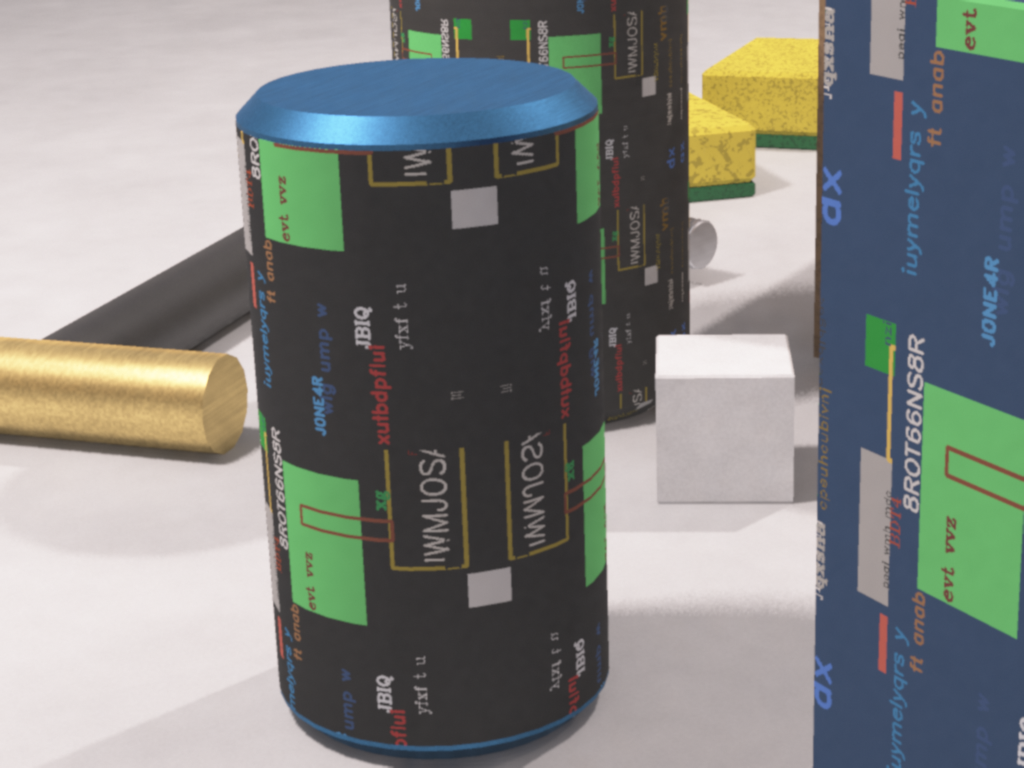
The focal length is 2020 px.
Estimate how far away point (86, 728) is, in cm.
39.5
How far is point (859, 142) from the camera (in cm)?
20.5
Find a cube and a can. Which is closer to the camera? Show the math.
Cube: pixel (724, 419), depth: about 48.6 cm
Can: pixel (430, 398), depth: about 35.2 cm
Compare the depths: 35.2 < 48.6
Closer to the camera: can
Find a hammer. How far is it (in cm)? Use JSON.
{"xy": [139, 383], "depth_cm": 53.0}
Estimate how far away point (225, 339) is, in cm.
63.6
